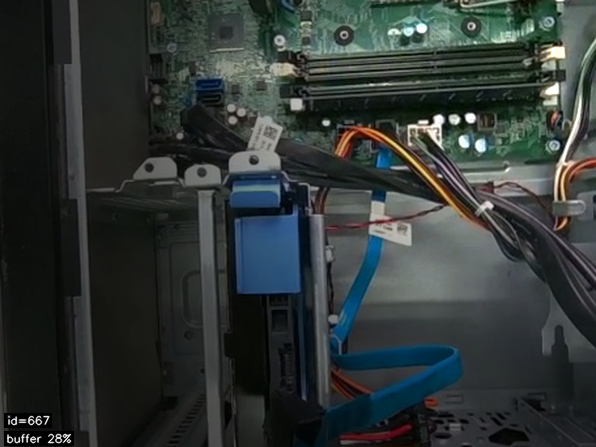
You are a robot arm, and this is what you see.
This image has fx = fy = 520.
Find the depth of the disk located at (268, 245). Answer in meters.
0.175
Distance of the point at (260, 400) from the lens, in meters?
0.177
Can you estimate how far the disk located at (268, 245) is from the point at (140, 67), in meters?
0.177
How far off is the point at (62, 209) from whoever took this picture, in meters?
0.164
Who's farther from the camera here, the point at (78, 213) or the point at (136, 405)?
point at (136, 405)
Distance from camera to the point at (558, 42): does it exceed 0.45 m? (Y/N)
N.
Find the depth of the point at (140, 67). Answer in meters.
0.297
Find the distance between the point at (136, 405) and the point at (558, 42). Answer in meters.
0.303
